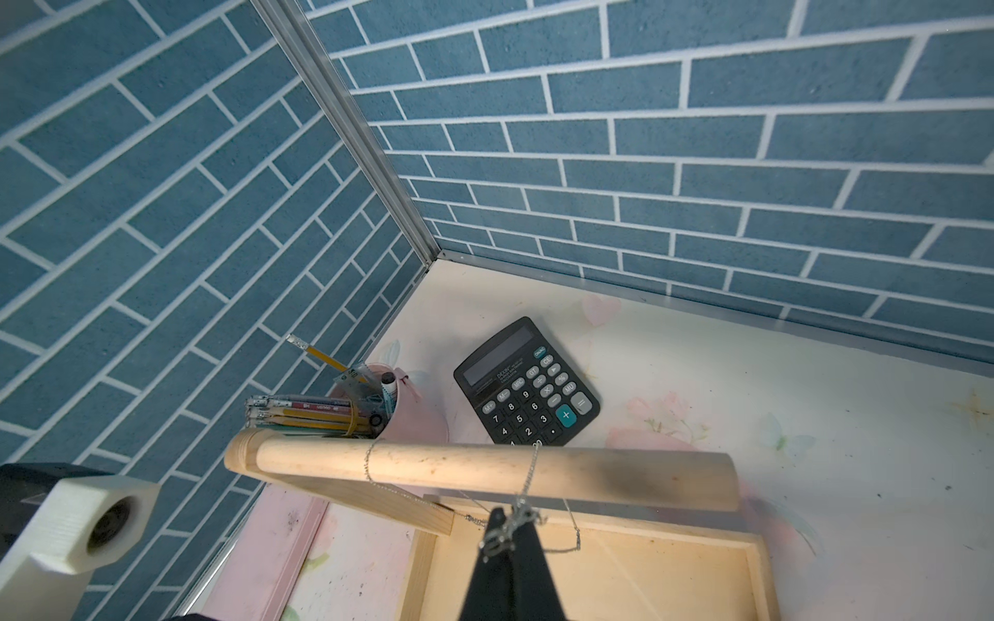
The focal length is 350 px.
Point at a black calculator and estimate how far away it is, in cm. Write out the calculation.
Pixel: (533, 402)
Edges: (485, 426), (564, 360)
Size in the image = √((564 − 485)² + (426 − 360)²) = 103 px
Real size ≈ 11.9 cm
Depth = focal length × real size / size in the image = 350 × 11.9 / 103 = 40.4 cm
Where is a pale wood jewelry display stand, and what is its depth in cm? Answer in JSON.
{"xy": [647, 570], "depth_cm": 30.6}
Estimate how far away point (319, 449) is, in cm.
17.4
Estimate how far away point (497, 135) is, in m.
0.404
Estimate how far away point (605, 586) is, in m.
0.309
